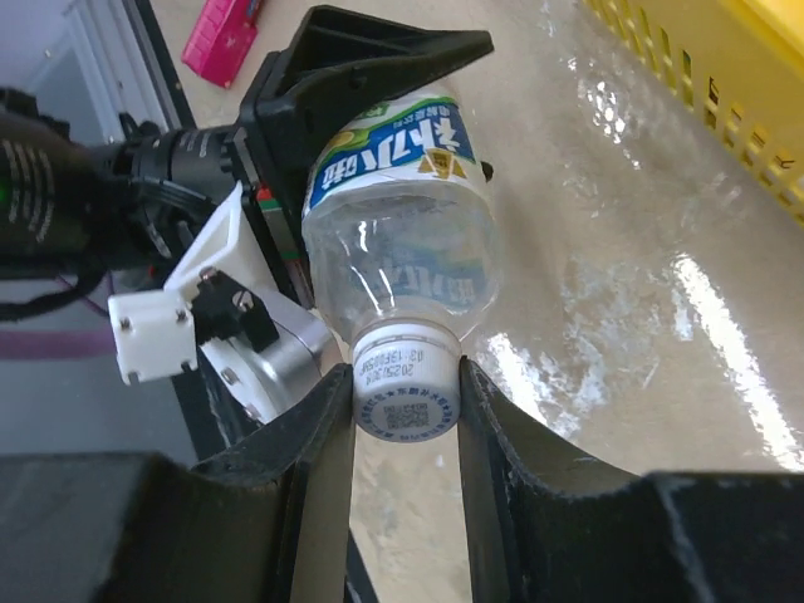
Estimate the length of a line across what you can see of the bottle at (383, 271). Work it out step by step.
True size ≈ 6.0 cm
Endpoints: (313, 286), (496, 248)
Size in the image = √((496 − 313)² + (286 − 248)²) = 187 px
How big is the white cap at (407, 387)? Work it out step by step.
True size ≈ 3.3 cm
Endpoints: (407, 323), (407, 441)
Size in the image = 441 − 323 = 118 px
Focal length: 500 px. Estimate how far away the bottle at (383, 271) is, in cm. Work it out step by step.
Depth = focal length × true size / size in the image = 500 × 6.0 / 187 = 16.0 cm
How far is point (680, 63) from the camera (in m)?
0.238
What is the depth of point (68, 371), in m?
0.595
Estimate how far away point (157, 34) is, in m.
0.522
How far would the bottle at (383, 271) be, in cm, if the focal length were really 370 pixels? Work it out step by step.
Depth = focal length × true size / size in the image = 370 × 6.0 / 187 = 11.9 cm
